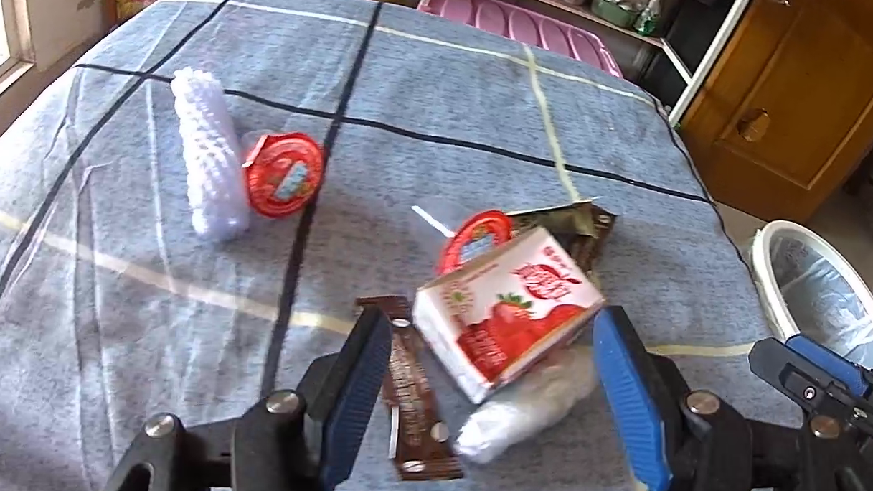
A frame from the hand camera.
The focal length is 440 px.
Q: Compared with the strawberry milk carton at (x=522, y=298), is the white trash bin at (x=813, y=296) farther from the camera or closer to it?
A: Farther
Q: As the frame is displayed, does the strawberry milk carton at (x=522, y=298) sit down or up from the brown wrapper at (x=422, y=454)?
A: Up
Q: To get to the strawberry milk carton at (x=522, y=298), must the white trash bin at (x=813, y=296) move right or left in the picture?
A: Left
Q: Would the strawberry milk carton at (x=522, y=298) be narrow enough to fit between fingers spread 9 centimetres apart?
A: Yes
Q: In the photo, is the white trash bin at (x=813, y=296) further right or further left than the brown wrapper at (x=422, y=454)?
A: Right
